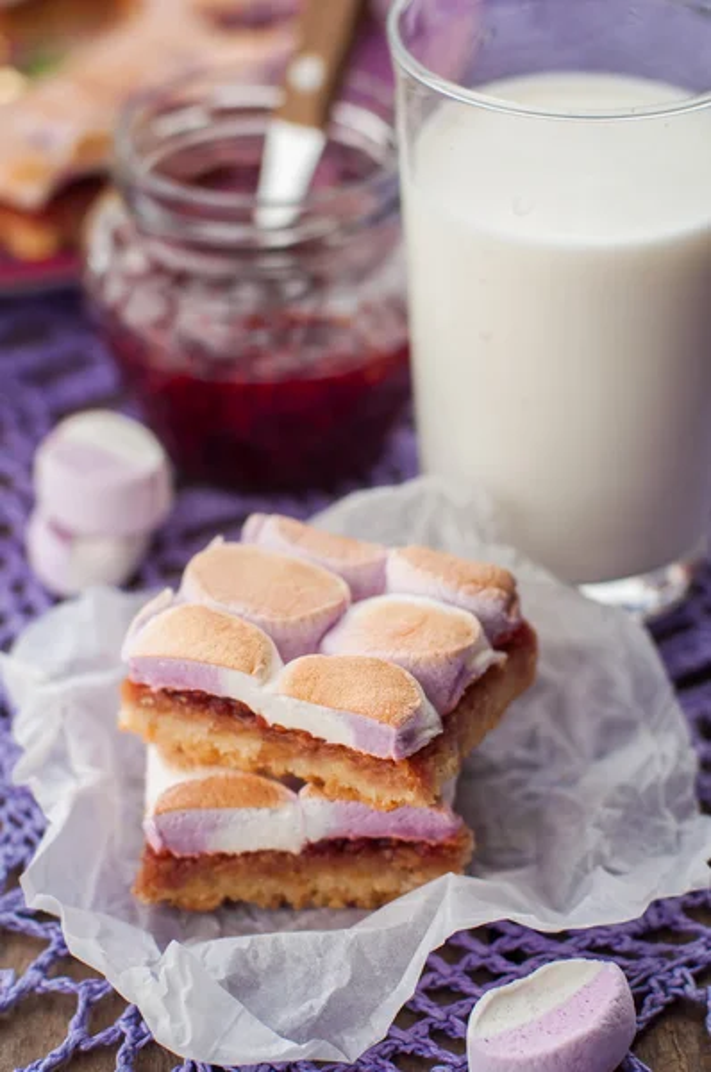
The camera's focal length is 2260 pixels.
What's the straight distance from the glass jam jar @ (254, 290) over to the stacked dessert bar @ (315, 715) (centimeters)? 13.1cm.
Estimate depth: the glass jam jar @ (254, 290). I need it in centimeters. 47.0cm.
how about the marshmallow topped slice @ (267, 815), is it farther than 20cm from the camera Yes.
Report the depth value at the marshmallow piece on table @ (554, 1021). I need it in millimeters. 354mm.
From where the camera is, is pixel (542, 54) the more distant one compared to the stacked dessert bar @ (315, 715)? Yes.
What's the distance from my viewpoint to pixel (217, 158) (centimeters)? 50.2cm.
